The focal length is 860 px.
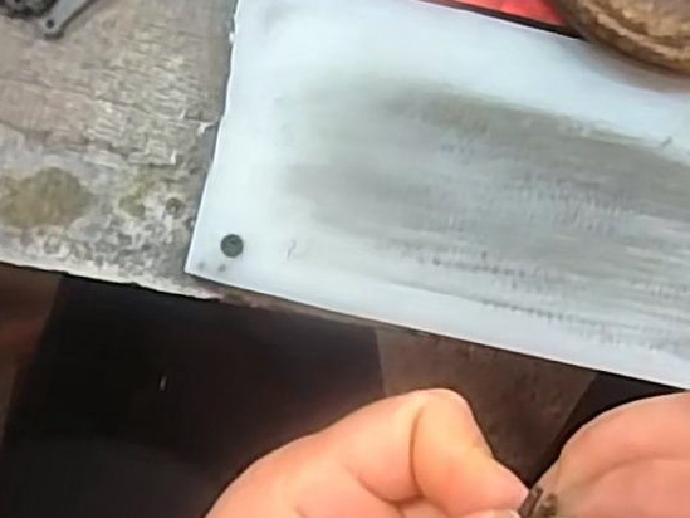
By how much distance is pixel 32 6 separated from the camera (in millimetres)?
254

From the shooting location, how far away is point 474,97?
24.3 centimetres

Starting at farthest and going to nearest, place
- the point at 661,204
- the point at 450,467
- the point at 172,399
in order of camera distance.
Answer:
the point at 172,399
the point at 661,204
the point at 450,467

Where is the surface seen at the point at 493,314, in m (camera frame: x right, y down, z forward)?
(0.043, 0.016, 0.244)

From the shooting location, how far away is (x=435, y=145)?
0.24 m

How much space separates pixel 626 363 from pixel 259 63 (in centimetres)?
13.5

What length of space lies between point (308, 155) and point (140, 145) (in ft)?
0.16

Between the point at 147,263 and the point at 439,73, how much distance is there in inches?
3.85

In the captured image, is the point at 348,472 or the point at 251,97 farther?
the point at 251,97

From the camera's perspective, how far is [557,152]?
0.794 feet

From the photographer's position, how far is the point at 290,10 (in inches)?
9.67

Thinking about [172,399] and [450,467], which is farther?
[172,399]

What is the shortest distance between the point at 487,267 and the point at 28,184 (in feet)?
0.42

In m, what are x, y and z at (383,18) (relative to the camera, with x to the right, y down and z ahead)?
(0.011, -0.069, 0.244)

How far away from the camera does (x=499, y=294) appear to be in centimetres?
24.3

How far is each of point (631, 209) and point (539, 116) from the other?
0.127ft

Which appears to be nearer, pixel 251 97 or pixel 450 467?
pixel 450 467

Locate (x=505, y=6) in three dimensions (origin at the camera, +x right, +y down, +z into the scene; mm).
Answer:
(47, -75, 247)

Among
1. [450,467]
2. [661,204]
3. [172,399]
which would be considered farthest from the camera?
[172,399]

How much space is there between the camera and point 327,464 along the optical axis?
7.50 inches

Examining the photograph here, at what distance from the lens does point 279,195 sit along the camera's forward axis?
0.24m

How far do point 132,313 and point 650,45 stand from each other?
0.26m

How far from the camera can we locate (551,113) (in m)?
0.24
